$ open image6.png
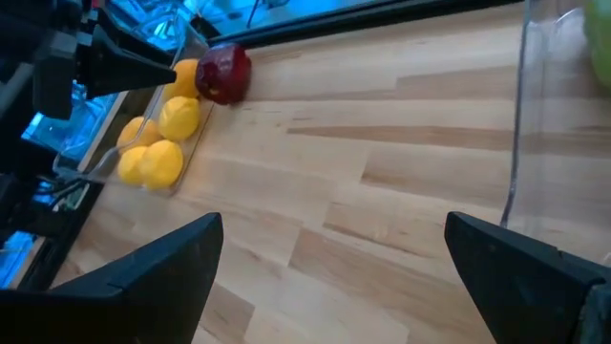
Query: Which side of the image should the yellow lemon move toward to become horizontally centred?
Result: right
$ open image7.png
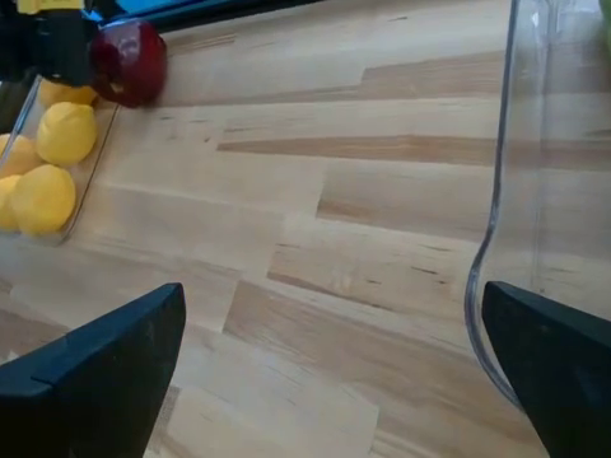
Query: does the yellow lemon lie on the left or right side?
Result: left
